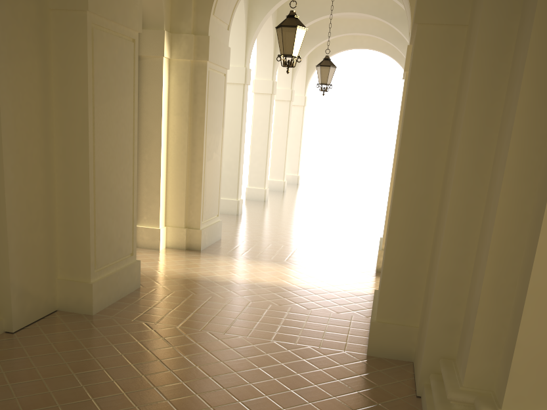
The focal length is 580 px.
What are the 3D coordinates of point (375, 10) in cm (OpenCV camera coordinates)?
(315, -593, 1930)

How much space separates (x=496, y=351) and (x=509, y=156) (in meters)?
1.55

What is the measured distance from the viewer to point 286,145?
79.2 feet

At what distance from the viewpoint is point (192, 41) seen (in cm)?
1110

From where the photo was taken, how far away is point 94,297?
725cm

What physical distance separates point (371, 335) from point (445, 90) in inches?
108

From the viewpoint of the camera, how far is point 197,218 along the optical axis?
1160cm

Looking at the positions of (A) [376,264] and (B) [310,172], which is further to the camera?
(B) [310,172]

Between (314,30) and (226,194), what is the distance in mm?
9584

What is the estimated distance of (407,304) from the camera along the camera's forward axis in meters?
6.49

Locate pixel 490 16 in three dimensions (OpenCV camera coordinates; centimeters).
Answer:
(179, -153, 513)

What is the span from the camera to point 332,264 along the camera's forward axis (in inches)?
447

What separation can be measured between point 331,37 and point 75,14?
17.6 m

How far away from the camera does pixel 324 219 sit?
1732 cm

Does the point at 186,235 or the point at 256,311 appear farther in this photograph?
the point at 186,235

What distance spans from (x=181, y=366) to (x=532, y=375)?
3.36m

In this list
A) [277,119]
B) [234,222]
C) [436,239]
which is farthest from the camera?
[277,119]

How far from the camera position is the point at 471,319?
4.85 meters

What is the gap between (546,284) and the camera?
165 inches

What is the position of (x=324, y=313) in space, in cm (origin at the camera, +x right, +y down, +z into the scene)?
(72, 154, 807)

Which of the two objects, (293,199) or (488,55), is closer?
(488,55)

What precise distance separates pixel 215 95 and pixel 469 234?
7579mm

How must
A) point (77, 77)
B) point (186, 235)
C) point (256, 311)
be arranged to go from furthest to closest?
point (186, 235)
point (256, 311)
point (77, 77)
